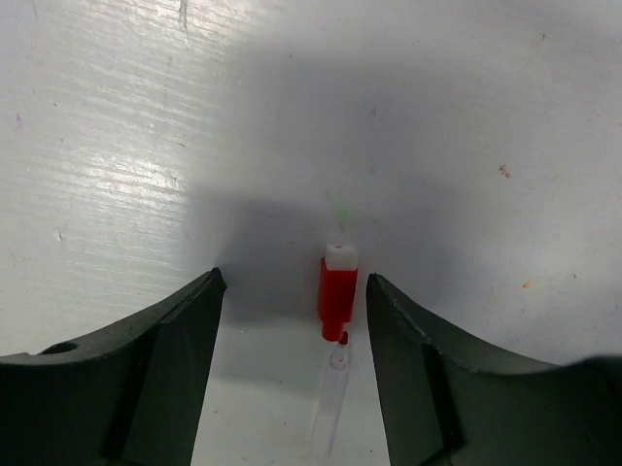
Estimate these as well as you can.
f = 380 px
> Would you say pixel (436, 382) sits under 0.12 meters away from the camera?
yes
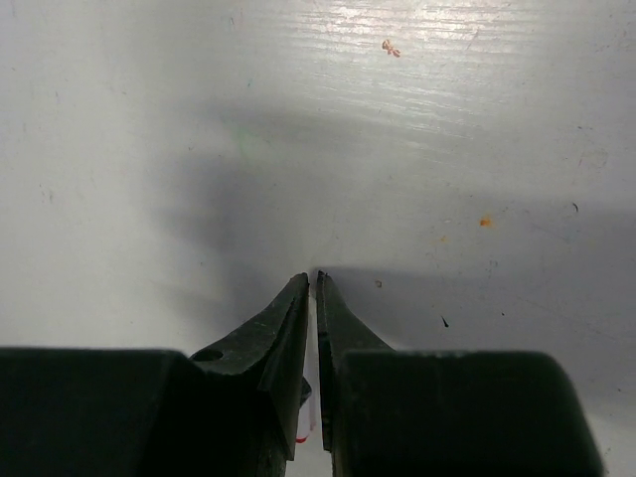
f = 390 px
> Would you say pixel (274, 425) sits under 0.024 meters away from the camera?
no
